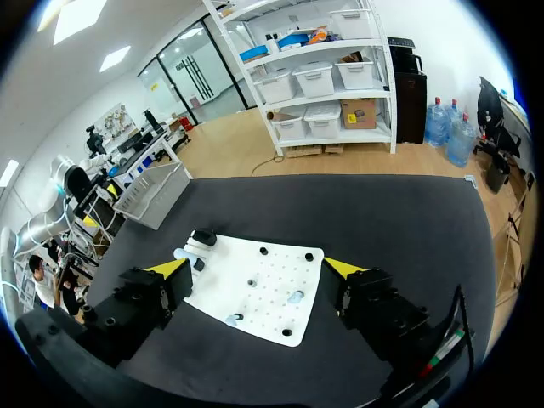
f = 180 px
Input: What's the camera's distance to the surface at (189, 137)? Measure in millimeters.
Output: 3759
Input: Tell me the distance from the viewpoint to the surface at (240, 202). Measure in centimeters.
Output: 42.3
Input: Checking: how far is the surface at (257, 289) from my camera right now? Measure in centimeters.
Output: 25.9
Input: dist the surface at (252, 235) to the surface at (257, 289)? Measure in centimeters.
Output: 11.2
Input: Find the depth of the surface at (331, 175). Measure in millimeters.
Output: 369
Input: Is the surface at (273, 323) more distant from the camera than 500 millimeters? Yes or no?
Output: no
